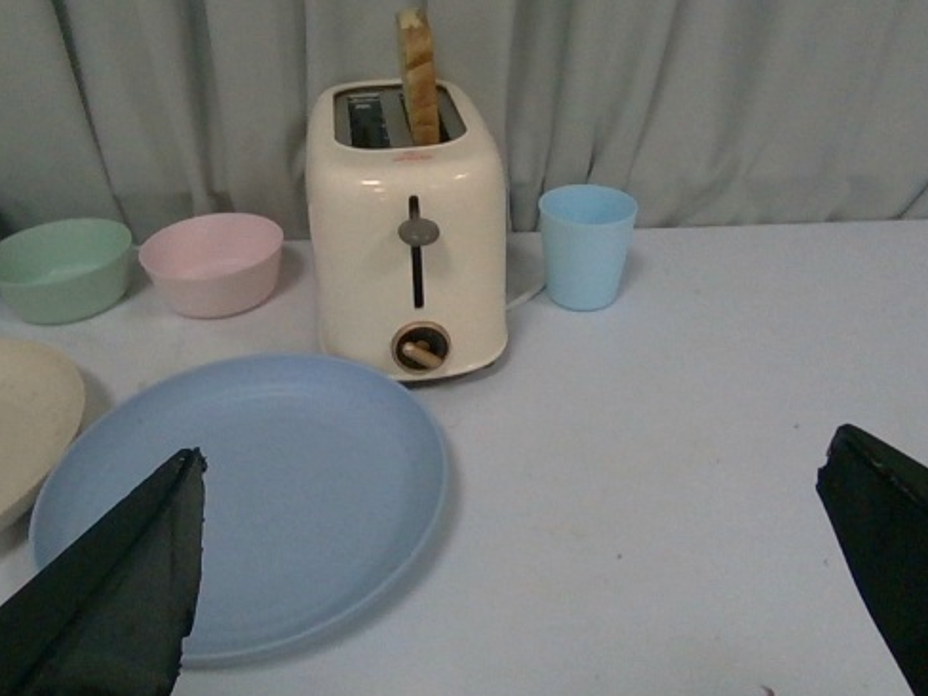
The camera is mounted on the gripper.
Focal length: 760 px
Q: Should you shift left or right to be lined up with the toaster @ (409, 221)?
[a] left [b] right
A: a
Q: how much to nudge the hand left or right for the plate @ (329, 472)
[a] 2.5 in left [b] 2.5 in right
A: a
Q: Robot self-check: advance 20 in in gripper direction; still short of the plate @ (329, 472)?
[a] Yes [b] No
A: b
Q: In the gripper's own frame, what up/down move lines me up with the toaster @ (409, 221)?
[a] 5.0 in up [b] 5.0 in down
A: b
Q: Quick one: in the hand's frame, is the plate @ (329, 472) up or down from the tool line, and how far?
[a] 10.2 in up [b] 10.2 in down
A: b
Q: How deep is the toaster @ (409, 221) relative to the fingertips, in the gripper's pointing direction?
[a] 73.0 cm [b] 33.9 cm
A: b
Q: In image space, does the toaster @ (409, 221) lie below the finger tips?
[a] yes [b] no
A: b
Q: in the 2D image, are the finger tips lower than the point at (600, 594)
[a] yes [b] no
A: b
